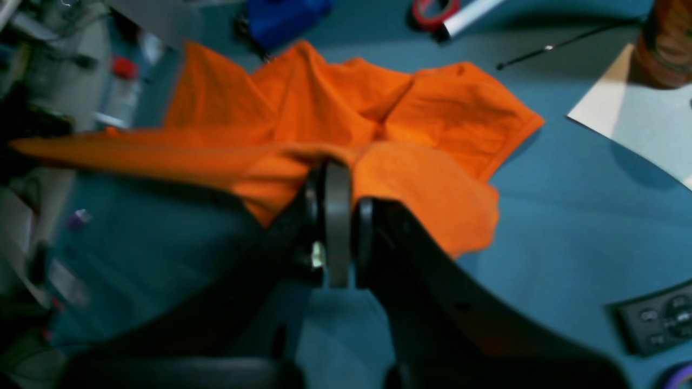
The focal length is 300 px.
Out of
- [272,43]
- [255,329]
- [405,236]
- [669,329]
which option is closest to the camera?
[255,329]

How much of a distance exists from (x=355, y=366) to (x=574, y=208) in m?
0.247

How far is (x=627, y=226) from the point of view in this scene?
223 millimetres

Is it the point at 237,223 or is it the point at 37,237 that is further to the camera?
the point at 37,237

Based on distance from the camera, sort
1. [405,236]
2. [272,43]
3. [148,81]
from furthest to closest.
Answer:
[148,81] > [272,43] > [405,236]

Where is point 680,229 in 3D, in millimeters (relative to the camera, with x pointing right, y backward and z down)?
(241, -210, 25)

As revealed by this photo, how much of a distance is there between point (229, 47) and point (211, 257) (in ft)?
1.007

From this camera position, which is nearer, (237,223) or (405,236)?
(405,236)

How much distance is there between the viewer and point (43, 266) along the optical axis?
0.567 meters

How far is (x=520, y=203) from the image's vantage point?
0.842 feet

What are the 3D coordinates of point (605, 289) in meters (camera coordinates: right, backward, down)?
(0.196, -0.222, 0.072)

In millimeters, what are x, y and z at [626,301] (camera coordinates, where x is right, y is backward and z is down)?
(207, -216, 79)

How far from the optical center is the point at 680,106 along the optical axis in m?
0.220

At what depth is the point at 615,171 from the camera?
23.2 cm

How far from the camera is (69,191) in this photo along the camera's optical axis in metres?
0.570

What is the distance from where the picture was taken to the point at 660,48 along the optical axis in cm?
20.3

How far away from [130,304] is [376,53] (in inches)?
19.90

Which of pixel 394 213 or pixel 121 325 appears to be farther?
pixel 121 325

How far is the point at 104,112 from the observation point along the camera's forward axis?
22.17 inches

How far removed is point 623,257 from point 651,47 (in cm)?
15.6

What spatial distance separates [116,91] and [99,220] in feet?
0.803

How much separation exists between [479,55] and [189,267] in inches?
17.40

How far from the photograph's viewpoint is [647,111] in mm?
228
